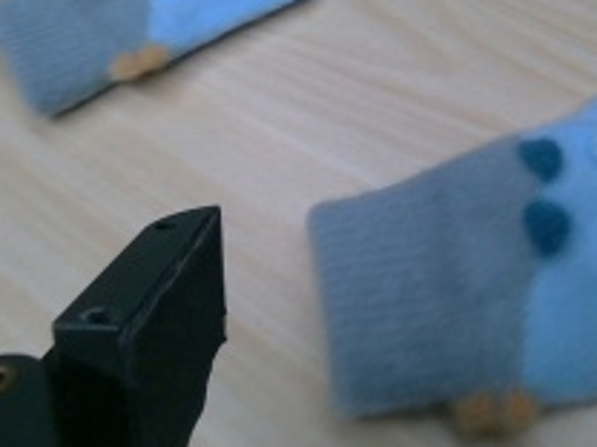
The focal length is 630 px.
Is pixel (572,219) more distant from the camera than 3 in?
yes
How far does the camera sit from pixel (334,81) (inches)? Roughly is fine. Digits only.
8
What's the distance between pixel (363,90) and pixel (90,439) (inches)? Roughly is fine. Digits only.
6
At what distance from the camera does pixel (549,133) appear (inches)? Roughly is fine. Digits only.
6
